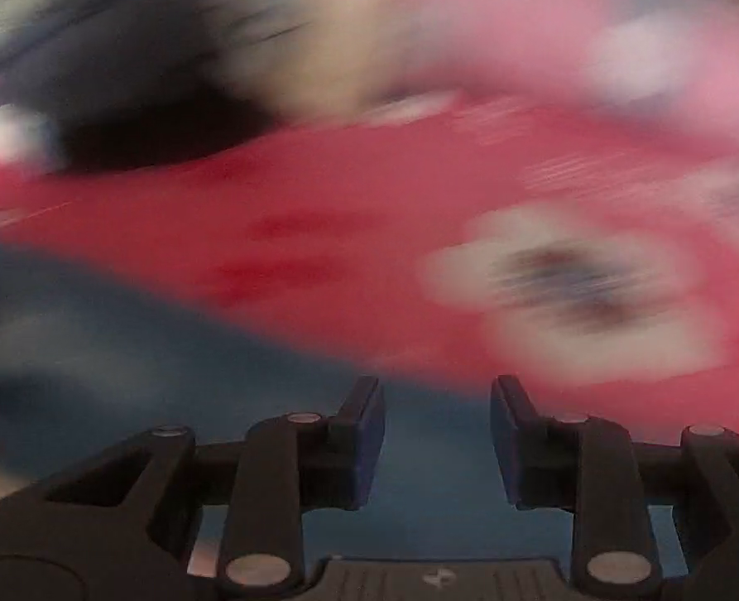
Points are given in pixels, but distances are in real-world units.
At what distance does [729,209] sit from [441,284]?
43.2 cm

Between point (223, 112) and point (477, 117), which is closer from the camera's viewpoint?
point (223, 112)

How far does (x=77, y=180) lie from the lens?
0.644 meters

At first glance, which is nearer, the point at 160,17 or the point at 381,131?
the point at 160,17

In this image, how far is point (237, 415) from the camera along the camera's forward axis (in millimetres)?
378

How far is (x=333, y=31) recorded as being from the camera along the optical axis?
79.1cm

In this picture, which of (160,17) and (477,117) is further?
(477,117)

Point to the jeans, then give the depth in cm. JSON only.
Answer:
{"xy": [74, 339], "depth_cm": 41.5}

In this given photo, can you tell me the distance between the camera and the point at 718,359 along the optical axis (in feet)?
1.528

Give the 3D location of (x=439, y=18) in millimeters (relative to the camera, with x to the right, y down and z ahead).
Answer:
(94, -399, 811)

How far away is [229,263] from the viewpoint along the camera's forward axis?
1.770 feet

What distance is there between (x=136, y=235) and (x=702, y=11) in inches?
32.17

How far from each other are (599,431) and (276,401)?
0.312 metres

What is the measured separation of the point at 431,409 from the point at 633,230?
37.5 centimetres

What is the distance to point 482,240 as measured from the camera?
0.595 meters

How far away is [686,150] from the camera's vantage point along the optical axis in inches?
32.32

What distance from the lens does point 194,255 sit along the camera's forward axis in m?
0.544

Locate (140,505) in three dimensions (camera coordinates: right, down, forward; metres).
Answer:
(-0.030, 0.026, 0.072)
